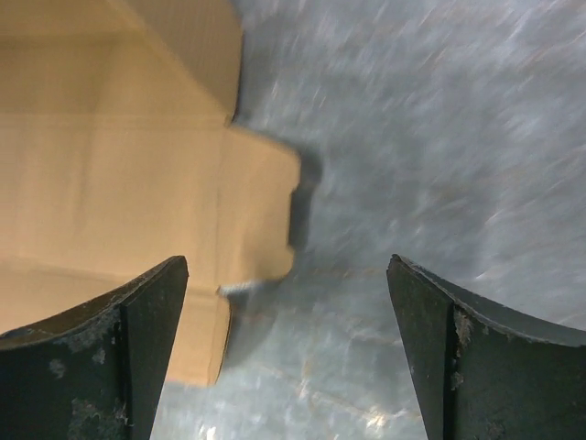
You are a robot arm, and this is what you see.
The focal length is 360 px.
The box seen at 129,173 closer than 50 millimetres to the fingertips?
Nope
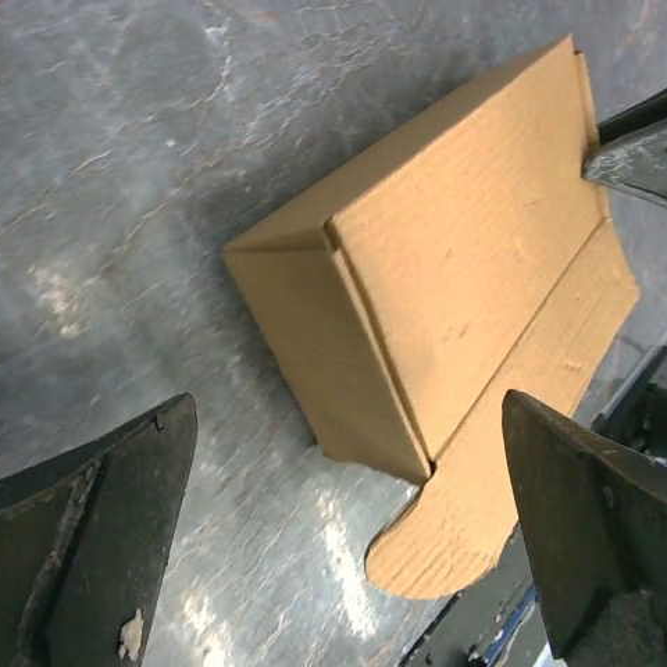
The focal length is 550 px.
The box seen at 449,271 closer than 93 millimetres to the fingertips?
Yep
